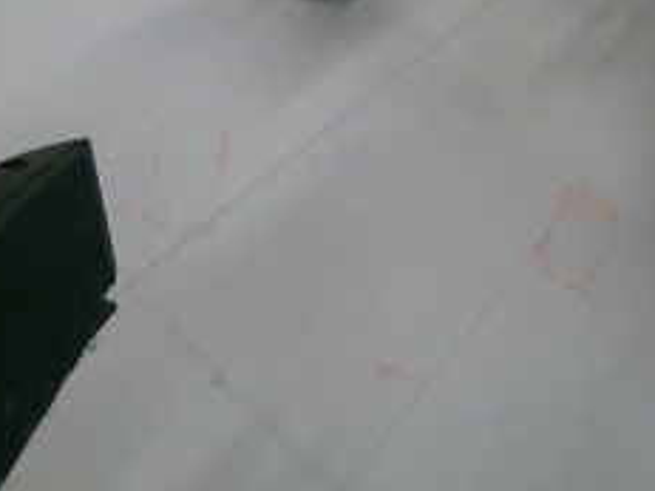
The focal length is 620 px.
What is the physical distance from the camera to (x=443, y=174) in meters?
0.242

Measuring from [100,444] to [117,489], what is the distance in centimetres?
1.4

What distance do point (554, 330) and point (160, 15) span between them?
0.653 feet

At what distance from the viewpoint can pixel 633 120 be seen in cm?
27.2

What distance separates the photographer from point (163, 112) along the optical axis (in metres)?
0.234

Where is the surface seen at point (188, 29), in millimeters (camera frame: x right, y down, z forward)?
(-56, -88, 254)

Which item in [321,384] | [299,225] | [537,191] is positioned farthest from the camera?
[537,191]

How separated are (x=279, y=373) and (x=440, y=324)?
5.8cm

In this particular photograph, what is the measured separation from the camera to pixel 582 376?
0.699ft

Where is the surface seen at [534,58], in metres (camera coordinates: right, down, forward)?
(0.098, -0.088, 0.279)

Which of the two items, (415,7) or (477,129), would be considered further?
(415,7)

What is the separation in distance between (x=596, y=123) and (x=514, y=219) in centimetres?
7.3

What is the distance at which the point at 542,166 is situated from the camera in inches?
9.90

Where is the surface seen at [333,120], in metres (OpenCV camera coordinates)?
(0.003, -0.050, 0.245)

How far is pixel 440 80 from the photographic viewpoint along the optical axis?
26.4 centimetres

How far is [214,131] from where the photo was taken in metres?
0.234

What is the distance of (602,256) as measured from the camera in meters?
0.236

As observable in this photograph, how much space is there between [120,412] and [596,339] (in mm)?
163

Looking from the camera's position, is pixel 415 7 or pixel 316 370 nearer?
pixel 316 370

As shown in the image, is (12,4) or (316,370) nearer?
(316,370)

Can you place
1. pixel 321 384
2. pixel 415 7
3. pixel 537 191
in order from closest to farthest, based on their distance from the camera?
1. pixel 321 384
2. pixel 537 191
3. pixel 415 7

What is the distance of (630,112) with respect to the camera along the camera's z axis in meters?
0.275

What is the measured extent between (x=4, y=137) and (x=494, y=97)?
0.629 feet
